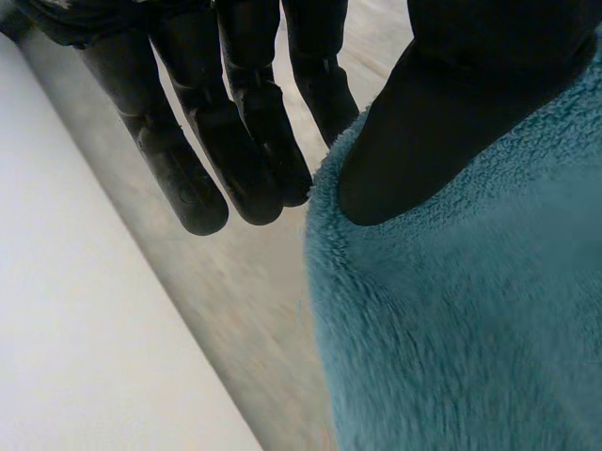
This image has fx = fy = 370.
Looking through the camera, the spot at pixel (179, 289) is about 68.4 centimetres away.
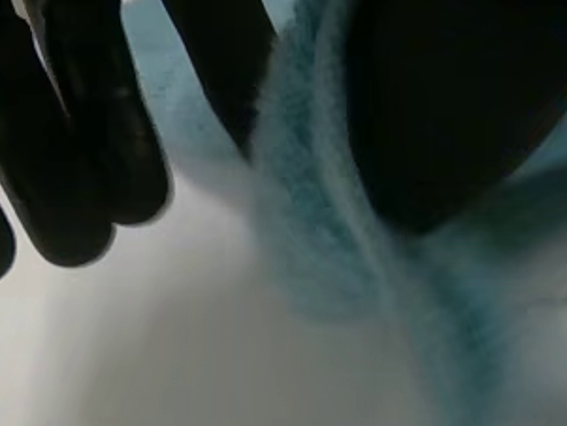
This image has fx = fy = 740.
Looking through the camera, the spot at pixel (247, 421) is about 16.1 centimetres away.
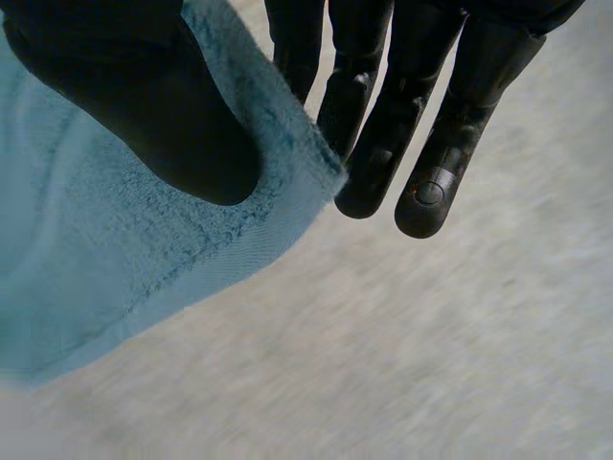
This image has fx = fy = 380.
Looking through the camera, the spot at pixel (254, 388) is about 59.8 centimetres away.
